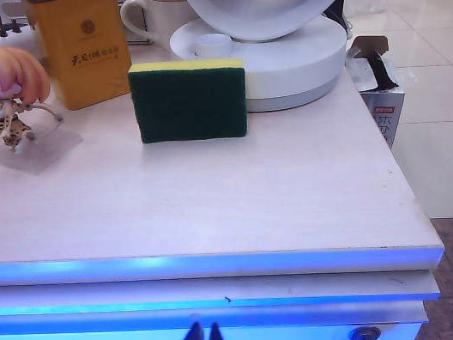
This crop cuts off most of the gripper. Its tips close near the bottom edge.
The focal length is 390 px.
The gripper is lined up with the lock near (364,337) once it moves 99mm to the right and 175mm down.
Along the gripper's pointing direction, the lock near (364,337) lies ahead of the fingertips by 128mm.
